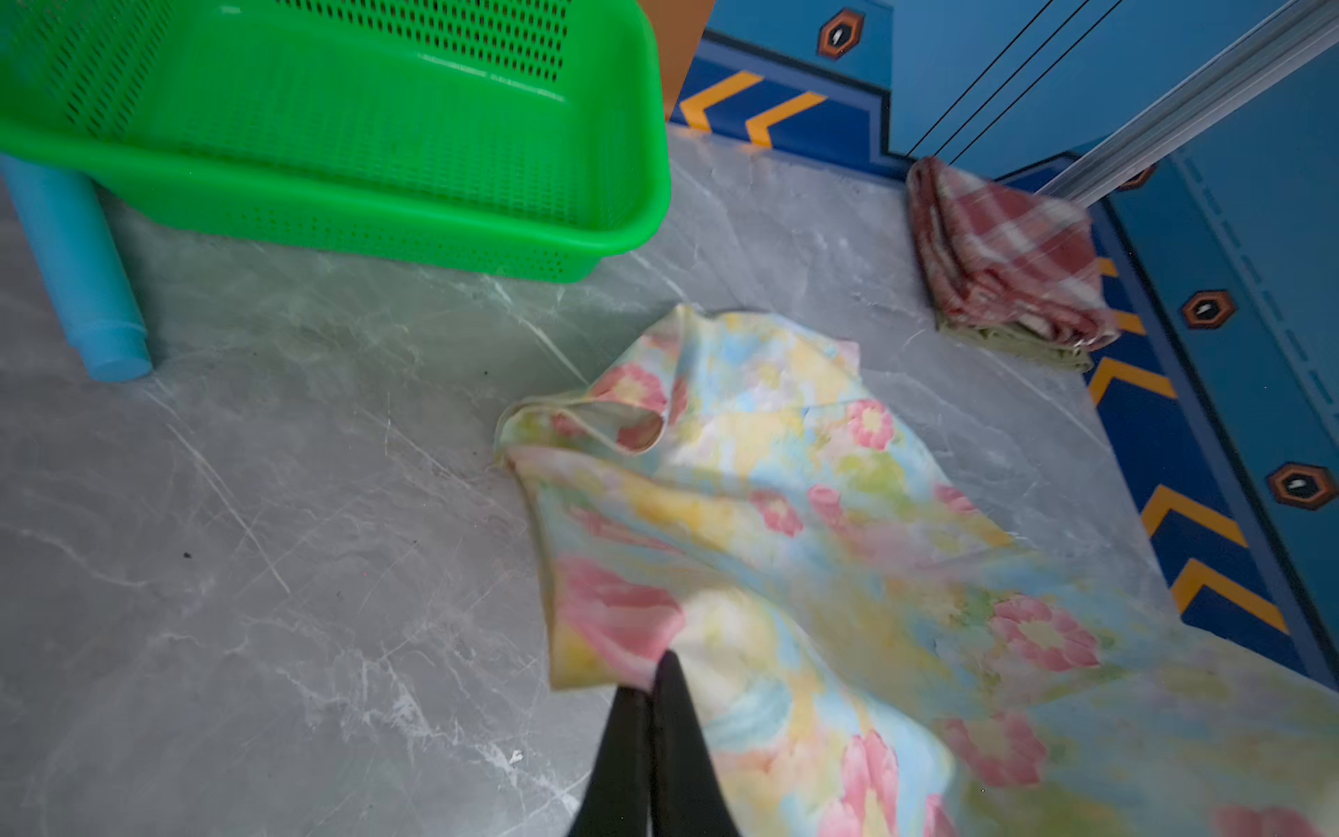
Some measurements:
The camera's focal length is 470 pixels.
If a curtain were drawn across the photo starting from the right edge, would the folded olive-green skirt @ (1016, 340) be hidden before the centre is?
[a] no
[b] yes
[b] yes

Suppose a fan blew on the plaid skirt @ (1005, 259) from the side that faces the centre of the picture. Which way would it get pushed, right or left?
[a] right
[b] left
[a] right

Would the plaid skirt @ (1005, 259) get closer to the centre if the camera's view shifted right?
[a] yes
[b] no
[a] yes

